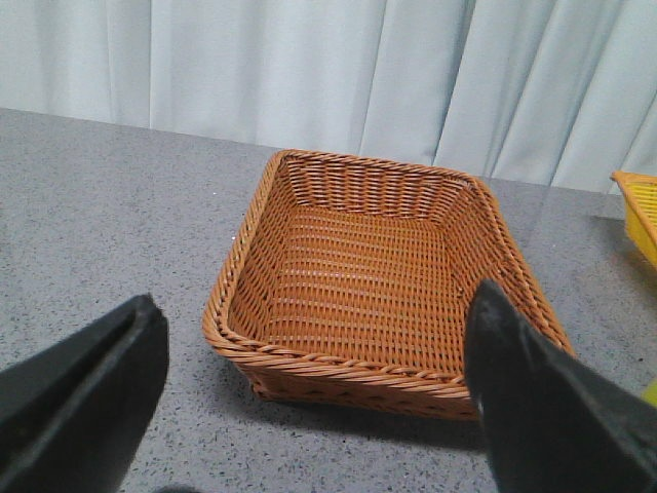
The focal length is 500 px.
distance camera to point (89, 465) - 7.8 cm
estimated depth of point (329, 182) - 58.2 cm
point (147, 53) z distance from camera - 69.8 cm
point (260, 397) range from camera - 35.0 cm
